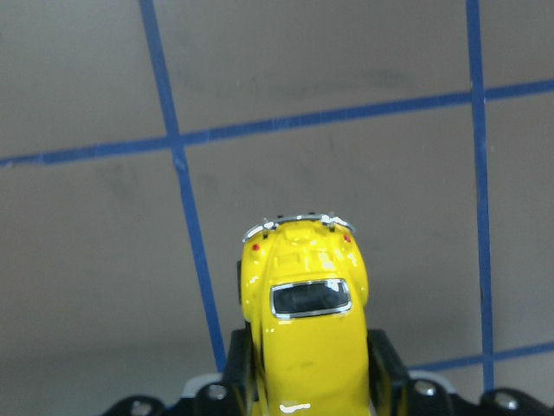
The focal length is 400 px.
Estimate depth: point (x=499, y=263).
34.5 centimetres
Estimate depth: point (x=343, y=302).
13.6 centimetres
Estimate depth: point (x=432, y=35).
30.1 centimetres
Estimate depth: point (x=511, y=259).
34.4 centimetres
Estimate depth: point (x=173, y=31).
29.3 centimetres
